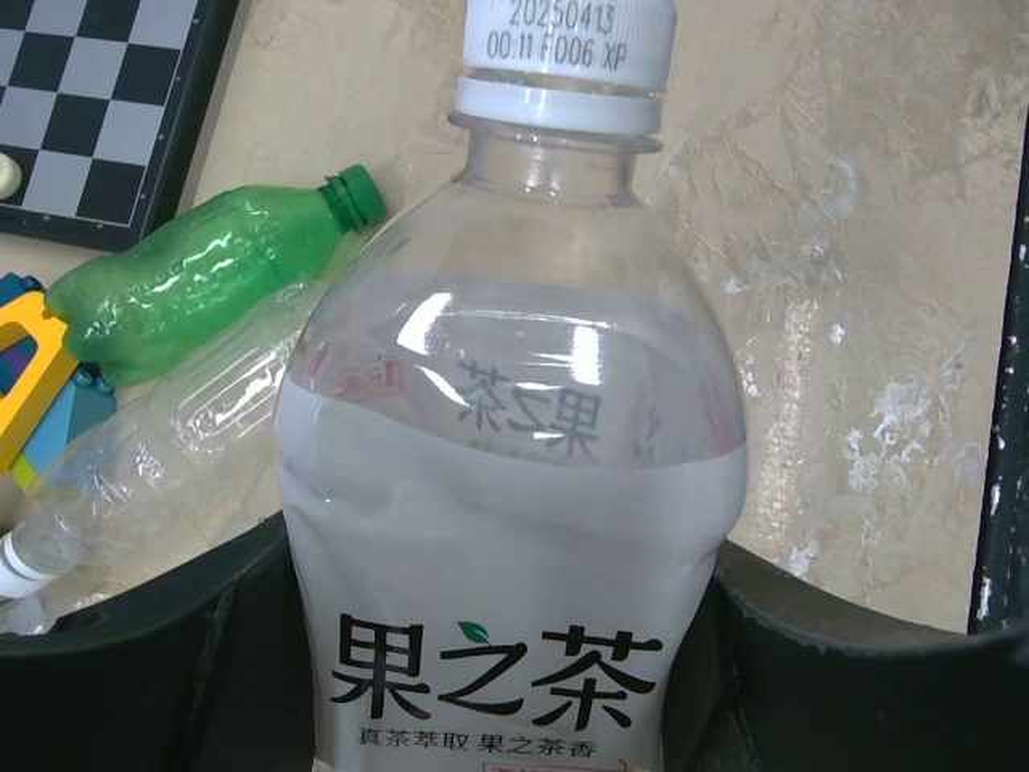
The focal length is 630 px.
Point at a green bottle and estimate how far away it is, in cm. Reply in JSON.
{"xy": [137, 309], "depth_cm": 28.7}
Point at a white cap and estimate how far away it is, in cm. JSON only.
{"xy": [608, 44], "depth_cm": 7.8}
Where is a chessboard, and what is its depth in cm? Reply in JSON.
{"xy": [105, 79], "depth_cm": 35.4}
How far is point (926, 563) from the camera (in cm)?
27.4
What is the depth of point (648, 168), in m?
0.32
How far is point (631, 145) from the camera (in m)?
0.09
